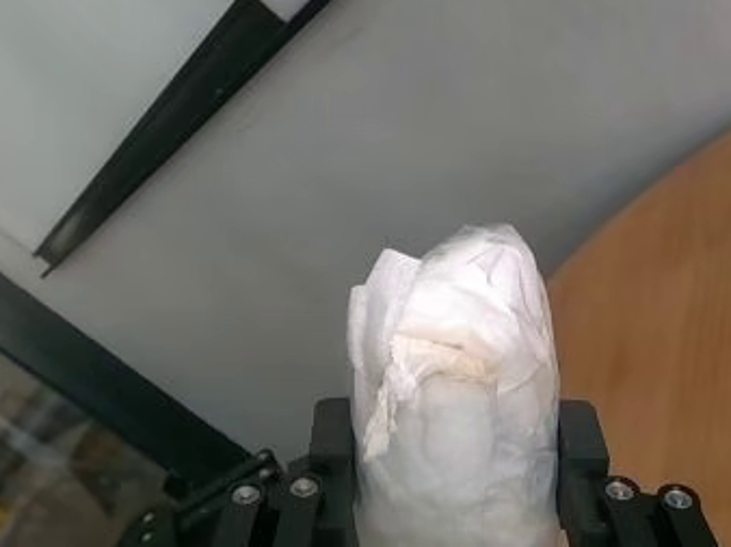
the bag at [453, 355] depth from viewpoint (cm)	15
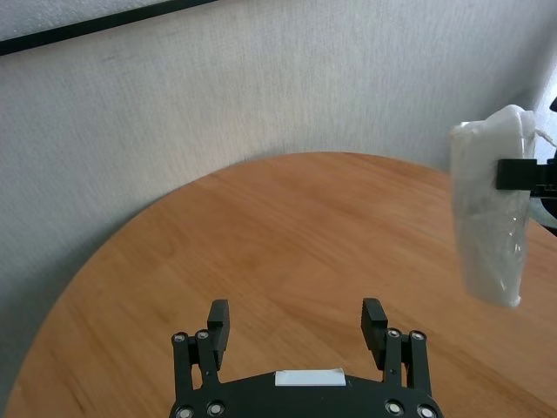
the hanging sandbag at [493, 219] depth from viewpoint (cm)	22
